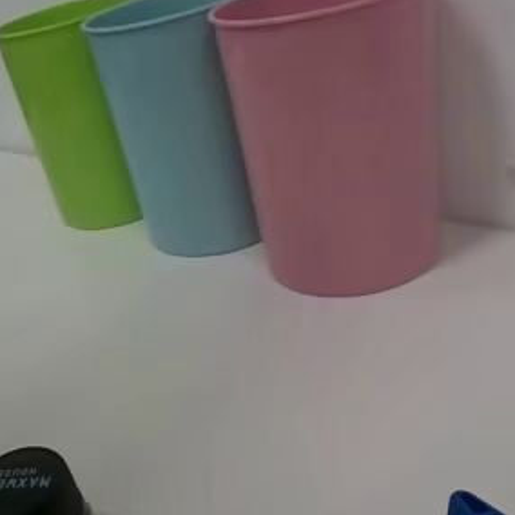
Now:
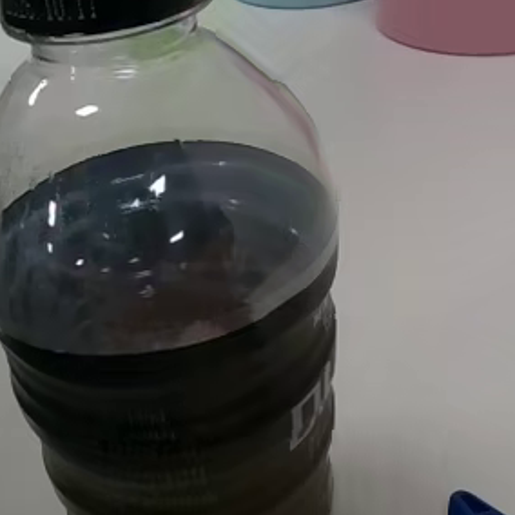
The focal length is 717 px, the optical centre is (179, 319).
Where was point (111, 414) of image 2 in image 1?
out of view
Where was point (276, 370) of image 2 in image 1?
out of view
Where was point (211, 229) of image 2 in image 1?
out of view
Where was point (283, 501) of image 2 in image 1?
out of view
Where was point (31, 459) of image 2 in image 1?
out of view
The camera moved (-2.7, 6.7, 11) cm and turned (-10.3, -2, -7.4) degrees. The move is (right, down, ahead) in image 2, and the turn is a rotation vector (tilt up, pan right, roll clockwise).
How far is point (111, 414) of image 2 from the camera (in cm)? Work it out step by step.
Match in image 1: out of view, so can't triangulate
Estimated depth: about 12.0 cm
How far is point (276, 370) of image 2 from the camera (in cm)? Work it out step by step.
Match in image 1: out of view, so can't triangulate
Estimated depth: about 12.2 cm
